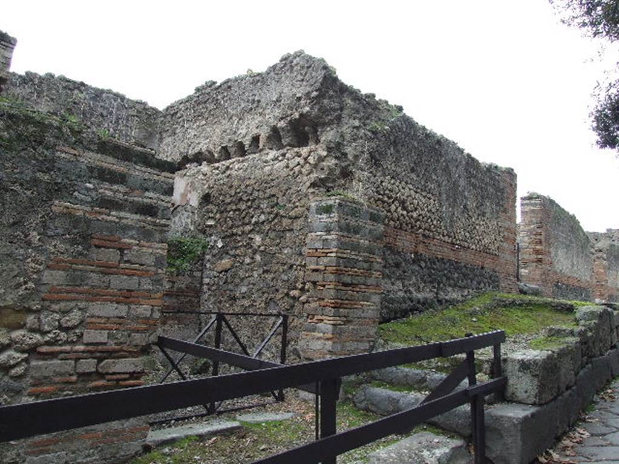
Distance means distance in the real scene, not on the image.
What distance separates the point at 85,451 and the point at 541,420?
3.78 m

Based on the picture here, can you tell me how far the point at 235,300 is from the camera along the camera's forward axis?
7.27 m

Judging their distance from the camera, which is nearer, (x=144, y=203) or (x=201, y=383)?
(x=201, y=383)

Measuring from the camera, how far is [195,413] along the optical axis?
522cm

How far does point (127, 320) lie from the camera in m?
3.78

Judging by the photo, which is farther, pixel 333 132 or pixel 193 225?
pixel 193 225

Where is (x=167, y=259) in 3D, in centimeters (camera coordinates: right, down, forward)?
(-230, 44, 775)

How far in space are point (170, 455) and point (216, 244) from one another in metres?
4.22

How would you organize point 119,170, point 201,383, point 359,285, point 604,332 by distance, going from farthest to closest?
point 604,332
point 359,285
point 119,170
point 201,383

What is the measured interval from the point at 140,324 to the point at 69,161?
1387mm

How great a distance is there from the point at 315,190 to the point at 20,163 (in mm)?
3675

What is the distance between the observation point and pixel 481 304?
882 cm

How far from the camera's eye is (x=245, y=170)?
7.61 metres

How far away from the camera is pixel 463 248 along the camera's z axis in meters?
9.20

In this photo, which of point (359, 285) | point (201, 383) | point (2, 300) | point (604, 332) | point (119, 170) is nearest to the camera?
point (201, 383)

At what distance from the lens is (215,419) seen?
16.8ft

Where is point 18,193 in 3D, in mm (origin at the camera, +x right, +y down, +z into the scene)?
(-2088, -278, 3423)

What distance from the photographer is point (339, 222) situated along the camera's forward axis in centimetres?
573

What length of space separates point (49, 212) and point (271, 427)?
2913 millimetres

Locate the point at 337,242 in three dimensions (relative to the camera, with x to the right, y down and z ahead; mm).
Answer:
(331, 129, 5668)

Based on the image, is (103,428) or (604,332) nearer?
(103,428)

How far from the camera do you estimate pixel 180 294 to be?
7748 millimetres

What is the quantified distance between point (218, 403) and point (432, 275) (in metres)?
4.26
